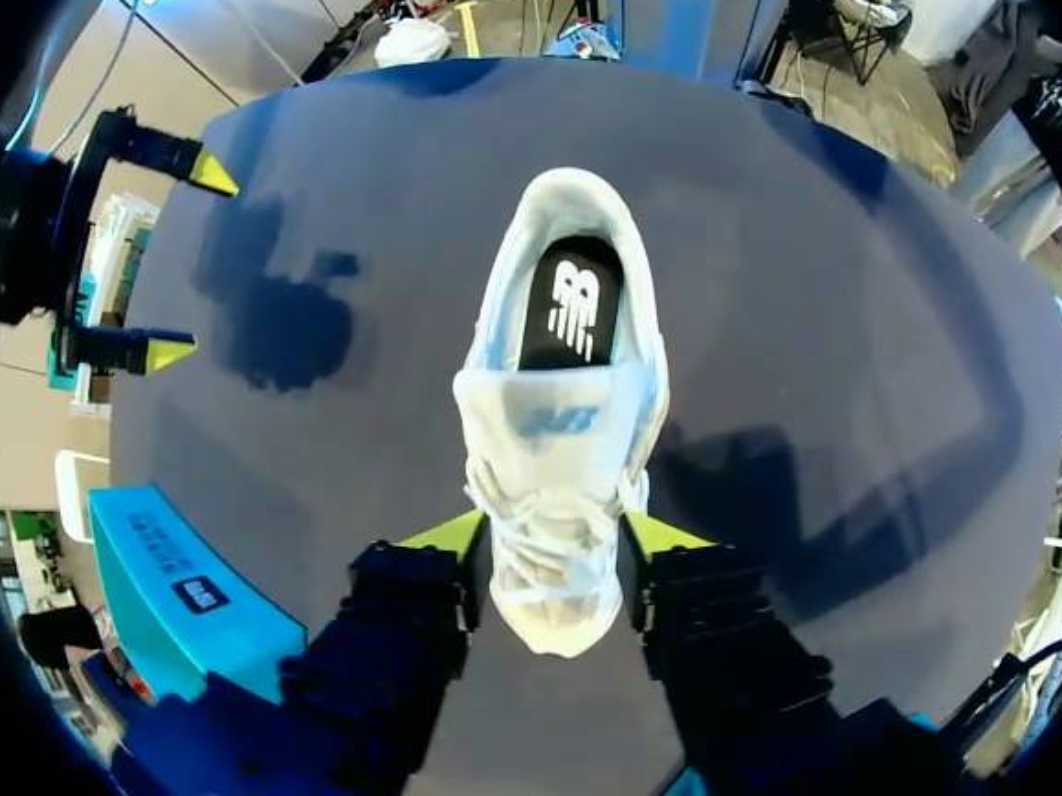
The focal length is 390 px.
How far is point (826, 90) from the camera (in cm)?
108.3
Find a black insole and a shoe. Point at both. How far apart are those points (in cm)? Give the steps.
Black insole: at (573, 299), depth ≈ 22.9 cm
Shoe: at (562, 384), depth ≈ 16.2 cm
Offset in the image plane ≈ 4.8 cm
Depth offset = 22.9 - 16.2 = 6.7 cm
Distance = √(offset in the image plane² + depth offset²) = √(4.8² + 6.7²) = 8.2 cm
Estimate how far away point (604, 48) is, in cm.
77.8
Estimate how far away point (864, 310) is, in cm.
25.0
